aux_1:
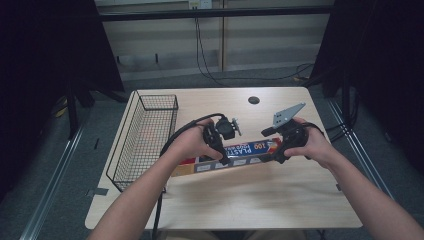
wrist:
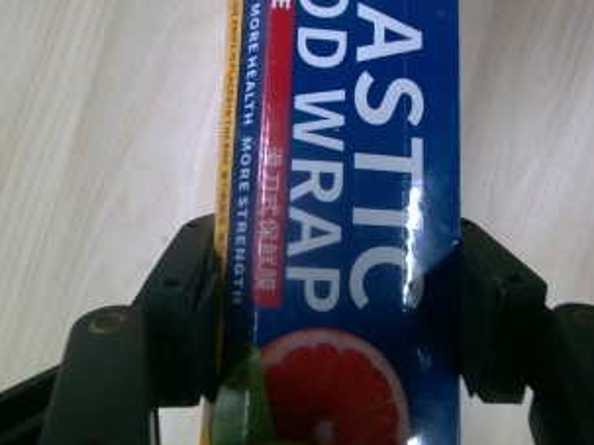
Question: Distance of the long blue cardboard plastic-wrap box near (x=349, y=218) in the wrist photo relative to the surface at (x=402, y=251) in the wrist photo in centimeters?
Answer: 1.2 centimeters.

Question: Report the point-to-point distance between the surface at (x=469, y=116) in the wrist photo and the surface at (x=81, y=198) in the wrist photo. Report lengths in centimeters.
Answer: 20.3 centimeters.

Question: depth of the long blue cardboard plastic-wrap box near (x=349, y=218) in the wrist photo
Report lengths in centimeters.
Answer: 8.2 centimeters.

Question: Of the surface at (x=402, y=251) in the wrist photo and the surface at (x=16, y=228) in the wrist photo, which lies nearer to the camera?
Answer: The surface at (x=402, y=251) in the wrist photo.

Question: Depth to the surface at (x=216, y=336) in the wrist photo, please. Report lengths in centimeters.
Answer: 8.1 centimeters.

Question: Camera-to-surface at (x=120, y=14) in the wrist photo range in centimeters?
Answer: 20.9 centimeters.

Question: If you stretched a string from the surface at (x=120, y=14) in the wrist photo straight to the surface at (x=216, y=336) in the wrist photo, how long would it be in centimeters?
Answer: 19.4 centimeters.

